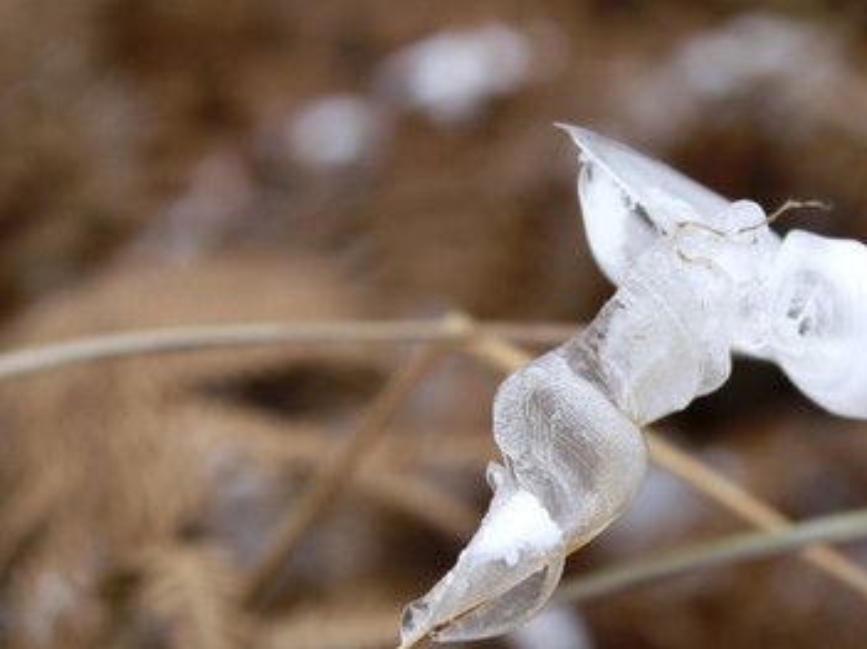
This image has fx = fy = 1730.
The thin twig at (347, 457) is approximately 0.1 inches in width.
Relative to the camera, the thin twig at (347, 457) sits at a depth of 7.6 inches.
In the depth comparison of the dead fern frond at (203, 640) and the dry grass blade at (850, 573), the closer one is the dry grass blade.
